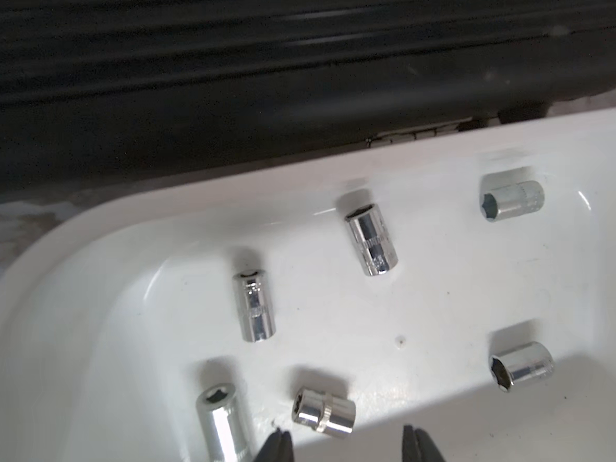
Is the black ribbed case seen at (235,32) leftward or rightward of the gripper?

left

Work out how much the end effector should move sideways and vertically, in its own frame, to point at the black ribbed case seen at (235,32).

left: 2.6 cm, up: 9.3 cm

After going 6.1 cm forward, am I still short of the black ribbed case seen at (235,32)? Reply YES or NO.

NO

